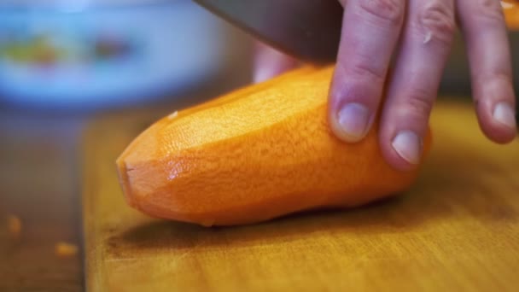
1. Would the peeled carrot at (255, 159) be more than 11 in from the camera in this shot?
A) Yes B) No
A
2. Give the 3D distance separating the spot at (421, 118) and the peeled carrot at (255, 159).
A) 2.3 in B) 0.5 in C) 1.1 in
A
3. What's the distance from my viewpoint to the spot at (421, 118)?
A) 15.0 in B) 7.9 in
A
4. Using depth, how far is the spot at (381, 90) from the spot at (202, 186)?
A) 1.3 in B) 2.7 in
B
5. Range to the spot at (381, 90)?
A) 48.3 in B) 26.9 in C) 15.0 in
C
6. How far from the camera would you say the spot at (405, 128) is?
A) 14.9 in B) 7.0 in
A
